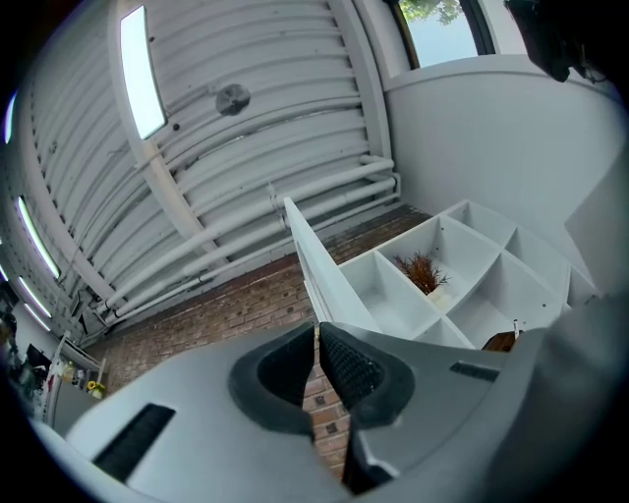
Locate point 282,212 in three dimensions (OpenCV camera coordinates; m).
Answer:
(-0.249, -0.261, 1.045)

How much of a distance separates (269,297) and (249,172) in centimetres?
101.8

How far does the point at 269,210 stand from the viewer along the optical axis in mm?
948

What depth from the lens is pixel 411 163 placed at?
41.96 inches

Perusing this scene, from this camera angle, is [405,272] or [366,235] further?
[366,235]

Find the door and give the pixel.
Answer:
(320, 264)

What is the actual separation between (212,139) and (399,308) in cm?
160.8

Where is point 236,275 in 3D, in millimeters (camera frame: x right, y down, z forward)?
(-697, 234, 1187)

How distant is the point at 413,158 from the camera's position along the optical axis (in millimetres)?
1020

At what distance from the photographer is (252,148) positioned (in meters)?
1.024

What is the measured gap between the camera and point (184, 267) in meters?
0.952

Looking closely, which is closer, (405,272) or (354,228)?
(405,272)

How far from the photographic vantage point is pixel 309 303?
80.5 cm

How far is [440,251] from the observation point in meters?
0.648

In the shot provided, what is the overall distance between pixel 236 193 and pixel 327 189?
0.788m

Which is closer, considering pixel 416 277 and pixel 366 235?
pixel 416 277

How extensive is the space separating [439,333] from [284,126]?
1.566 meters

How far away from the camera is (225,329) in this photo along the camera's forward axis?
78.2 cm
